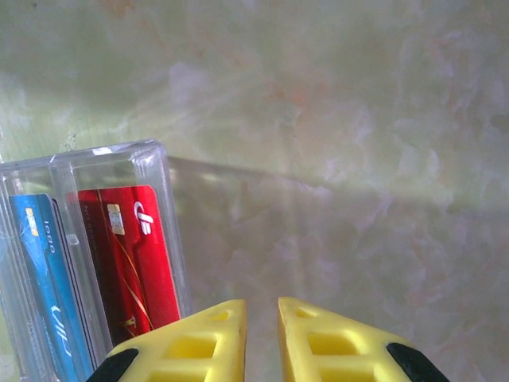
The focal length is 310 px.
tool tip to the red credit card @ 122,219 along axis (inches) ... 0.7
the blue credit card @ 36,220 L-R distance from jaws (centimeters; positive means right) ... -7.9
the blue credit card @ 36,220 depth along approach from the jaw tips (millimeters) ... 24
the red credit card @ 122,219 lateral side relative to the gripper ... left
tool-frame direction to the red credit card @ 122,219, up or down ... up
